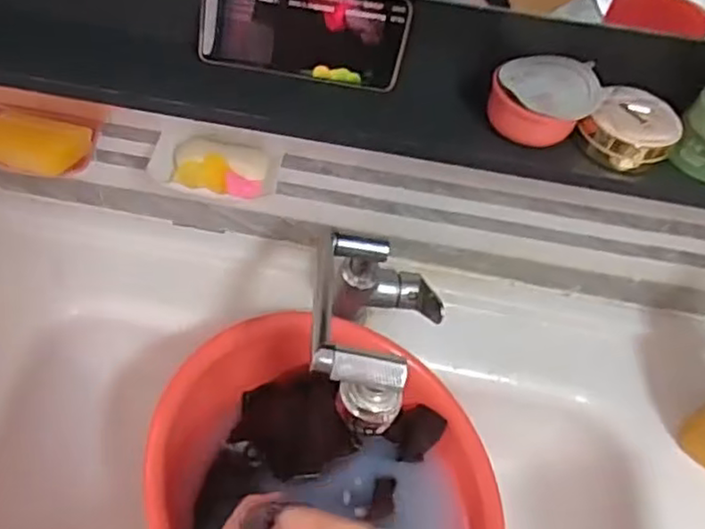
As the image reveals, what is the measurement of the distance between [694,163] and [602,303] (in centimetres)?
29.3

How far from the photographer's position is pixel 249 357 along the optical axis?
0.715 m

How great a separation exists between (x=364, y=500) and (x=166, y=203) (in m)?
0.410

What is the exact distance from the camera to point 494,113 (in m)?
0.568

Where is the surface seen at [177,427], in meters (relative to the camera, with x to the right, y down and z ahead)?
(-0.167, 0.155, 0.617)

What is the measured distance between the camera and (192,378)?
2.059 ft

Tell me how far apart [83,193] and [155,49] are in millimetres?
211

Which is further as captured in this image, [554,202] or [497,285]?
[497,285]

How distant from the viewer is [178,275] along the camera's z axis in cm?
78.8

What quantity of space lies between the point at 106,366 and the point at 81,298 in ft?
0.286

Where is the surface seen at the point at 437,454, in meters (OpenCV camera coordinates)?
(0.090, 0.213, 0.773)

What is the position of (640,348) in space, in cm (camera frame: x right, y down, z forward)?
(32.4, 9.7, 83.4)

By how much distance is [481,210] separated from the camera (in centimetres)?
75.9

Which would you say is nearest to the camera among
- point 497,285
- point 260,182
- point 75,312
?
point 260,182

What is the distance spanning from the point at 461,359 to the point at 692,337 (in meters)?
0.278

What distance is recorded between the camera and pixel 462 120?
0.615m

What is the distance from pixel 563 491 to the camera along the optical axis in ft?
2.567

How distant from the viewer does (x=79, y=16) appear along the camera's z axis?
2.535 feet

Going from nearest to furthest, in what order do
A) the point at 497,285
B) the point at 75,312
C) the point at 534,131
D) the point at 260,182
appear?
the point at 534,131 → the point at 260,182 → the point at 75,312 → the point at 497,285

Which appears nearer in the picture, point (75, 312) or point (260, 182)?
point (260, 182)

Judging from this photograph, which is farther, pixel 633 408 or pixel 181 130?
pixel 633 408

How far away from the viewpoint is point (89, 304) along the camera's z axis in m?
0.750

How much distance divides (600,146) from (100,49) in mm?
584
